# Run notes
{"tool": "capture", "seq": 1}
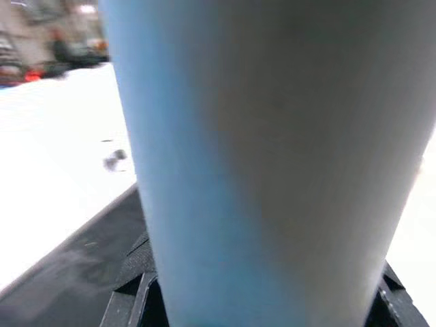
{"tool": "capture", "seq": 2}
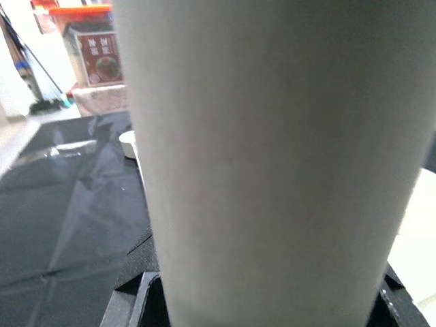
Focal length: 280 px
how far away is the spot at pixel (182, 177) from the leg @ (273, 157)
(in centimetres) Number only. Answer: 1.6
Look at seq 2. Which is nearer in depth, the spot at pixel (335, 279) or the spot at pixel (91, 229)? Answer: spot at pixel (335, 279)
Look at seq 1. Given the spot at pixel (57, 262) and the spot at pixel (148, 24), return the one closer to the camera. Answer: spot at pixel (148, 24)
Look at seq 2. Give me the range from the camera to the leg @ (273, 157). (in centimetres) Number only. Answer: 4.1
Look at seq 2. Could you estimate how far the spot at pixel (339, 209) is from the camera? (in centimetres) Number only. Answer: 4.4
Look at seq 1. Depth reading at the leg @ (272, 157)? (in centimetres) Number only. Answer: 4.0
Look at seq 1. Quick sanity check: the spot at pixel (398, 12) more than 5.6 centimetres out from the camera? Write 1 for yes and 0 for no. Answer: 0
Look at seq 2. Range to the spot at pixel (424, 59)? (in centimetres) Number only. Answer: 3.7
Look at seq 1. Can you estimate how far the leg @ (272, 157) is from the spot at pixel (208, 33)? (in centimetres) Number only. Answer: 1.9
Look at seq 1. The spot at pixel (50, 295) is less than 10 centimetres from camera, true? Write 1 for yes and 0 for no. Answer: 0
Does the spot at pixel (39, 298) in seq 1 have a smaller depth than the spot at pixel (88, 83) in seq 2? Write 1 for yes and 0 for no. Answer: 1
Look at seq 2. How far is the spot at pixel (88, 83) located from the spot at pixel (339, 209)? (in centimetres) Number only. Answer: 125.6
